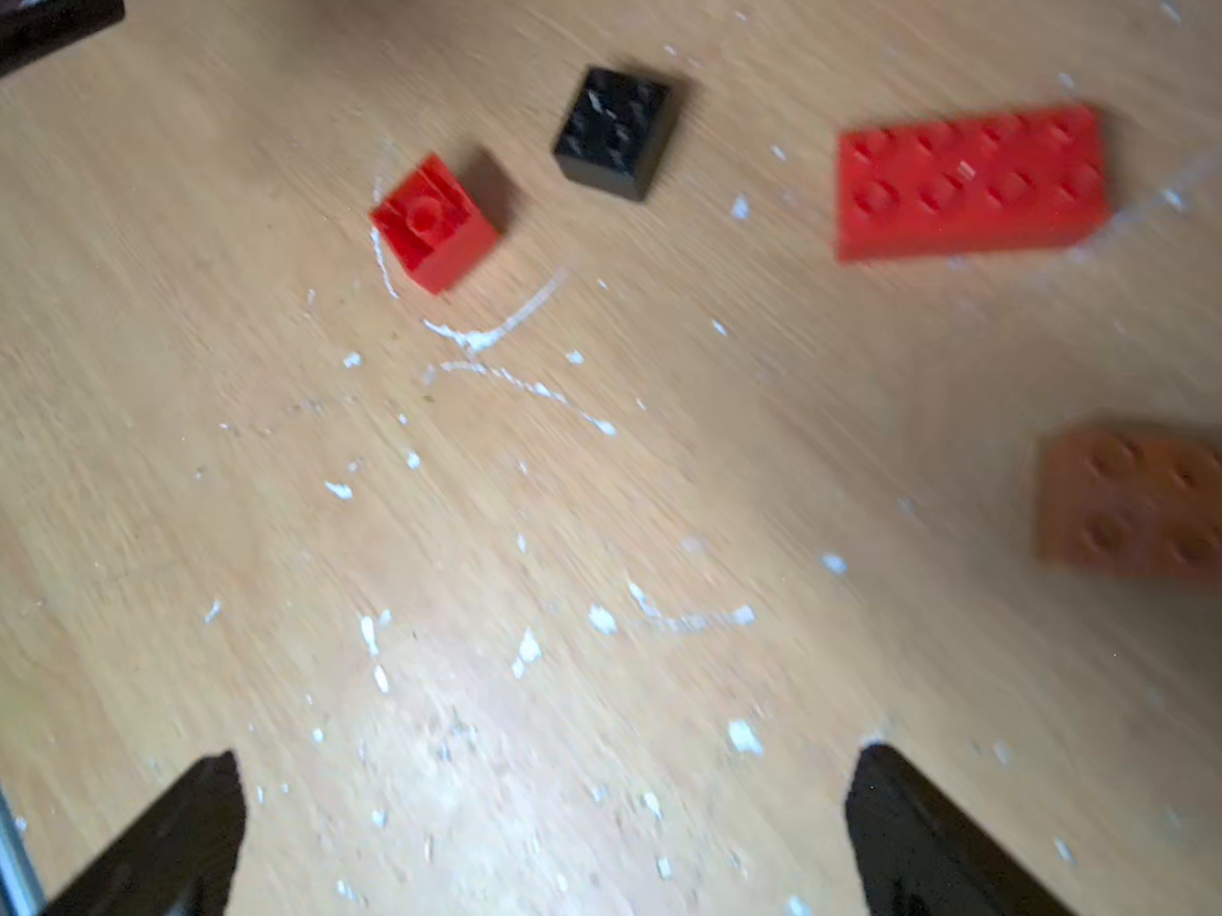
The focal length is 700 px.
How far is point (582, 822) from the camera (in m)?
0.208
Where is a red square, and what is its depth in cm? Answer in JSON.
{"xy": [427, 217], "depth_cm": 24.3}
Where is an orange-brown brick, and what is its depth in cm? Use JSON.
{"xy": [1135, 486], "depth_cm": 16.4}
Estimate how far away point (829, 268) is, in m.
0.216
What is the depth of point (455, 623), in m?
0.233
